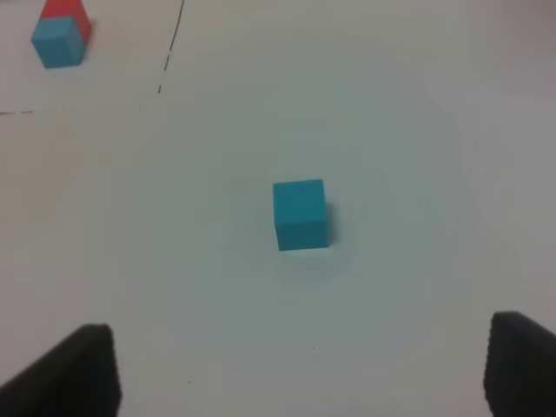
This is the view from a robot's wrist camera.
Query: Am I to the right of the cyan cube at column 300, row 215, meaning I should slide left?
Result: No.
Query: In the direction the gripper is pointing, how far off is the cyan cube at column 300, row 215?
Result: 27.4cm.
